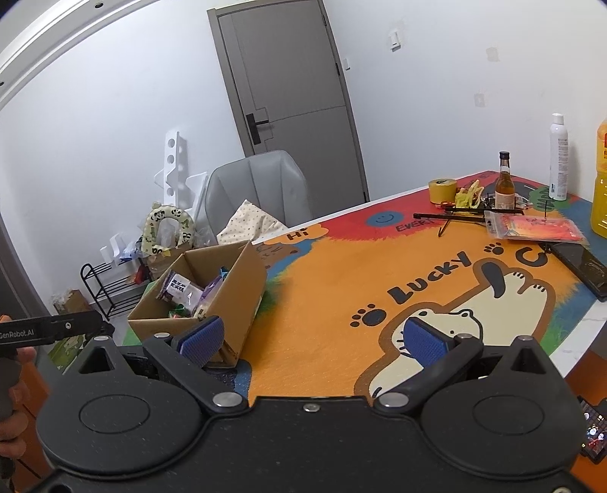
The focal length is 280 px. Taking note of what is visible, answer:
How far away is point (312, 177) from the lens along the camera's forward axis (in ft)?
7.110

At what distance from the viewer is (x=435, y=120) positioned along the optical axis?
44.28 inches

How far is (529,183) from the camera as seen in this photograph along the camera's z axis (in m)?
0.677

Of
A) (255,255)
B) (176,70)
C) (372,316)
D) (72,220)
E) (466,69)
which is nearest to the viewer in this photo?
(372,316)

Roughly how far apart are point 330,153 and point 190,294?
1908 millimetres

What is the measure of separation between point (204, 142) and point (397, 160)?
135.1 cm

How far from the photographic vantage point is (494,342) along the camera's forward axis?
0.286m

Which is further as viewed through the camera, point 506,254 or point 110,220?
point 110,220

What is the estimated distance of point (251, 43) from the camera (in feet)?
5.360

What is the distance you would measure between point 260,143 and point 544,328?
2036mm

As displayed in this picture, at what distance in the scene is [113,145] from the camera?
164.9 centimetres

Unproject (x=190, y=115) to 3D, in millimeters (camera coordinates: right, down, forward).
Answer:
(-870, -975, 1748)

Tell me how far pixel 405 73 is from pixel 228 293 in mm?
1377

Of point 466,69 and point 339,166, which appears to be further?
point 339,166

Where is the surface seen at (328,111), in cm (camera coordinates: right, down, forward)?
(13.3, -106.3, 198.8)

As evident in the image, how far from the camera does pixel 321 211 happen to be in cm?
229.4

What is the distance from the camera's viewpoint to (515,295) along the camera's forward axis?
1.109 feet

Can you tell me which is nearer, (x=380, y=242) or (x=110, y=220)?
(x=380, y=242)

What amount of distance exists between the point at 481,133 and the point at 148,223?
6.248 feet

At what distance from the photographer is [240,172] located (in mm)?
1249

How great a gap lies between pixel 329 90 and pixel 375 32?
73.3cm

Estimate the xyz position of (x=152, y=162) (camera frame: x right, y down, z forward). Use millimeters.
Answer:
(-1181, -652, 1798)

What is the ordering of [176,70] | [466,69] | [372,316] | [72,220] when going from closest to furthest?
[372,316], [466,69], [176,70], [72,220]
